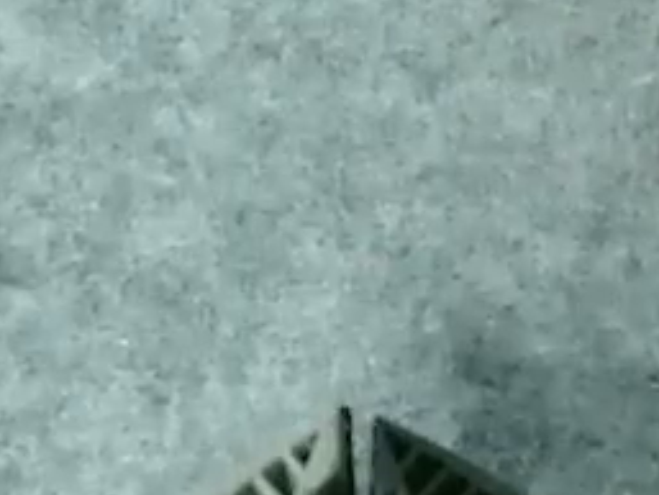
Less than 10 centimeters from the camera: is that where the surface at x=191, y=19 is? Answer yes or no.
No.
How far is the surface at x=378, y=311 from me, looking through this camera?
Maybe 17.6 centimeters.
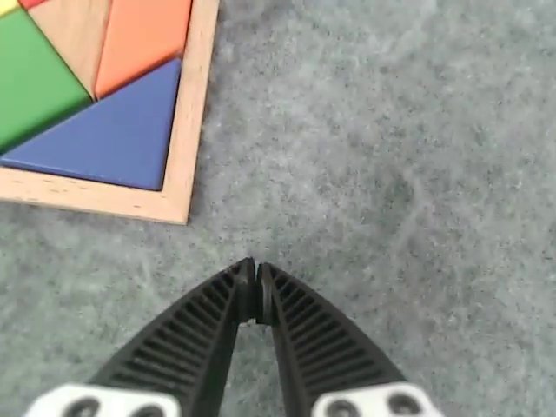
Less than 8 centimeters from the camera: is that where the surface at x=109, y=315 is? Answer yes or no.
No.
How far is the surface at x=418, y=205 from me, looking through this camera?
Maybe 16.2 centimeters.
